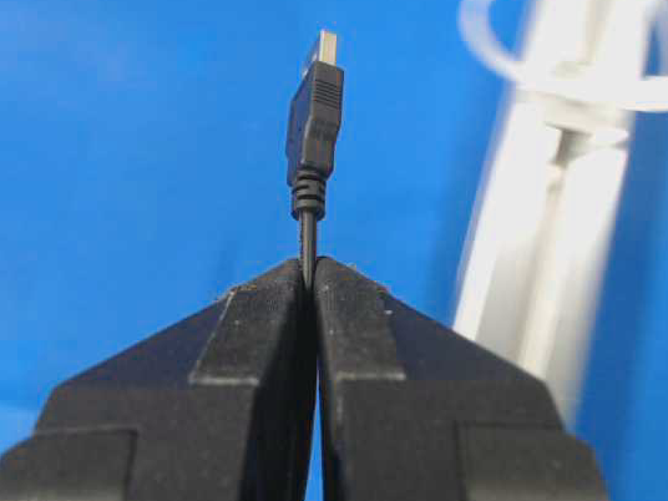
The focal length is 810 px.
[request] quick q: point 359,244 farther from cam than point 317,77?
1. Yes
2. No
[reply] 1.
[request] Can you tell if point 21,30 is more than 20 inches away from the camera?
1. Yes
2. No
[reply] 2.
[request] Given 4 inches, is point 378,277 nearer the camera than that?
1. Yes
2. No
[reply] 2.
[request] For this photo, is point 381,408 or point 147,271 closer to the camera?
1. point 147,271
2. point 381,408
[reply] 2.
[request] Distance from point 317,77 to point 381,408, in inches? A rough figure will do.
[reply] 4 inches
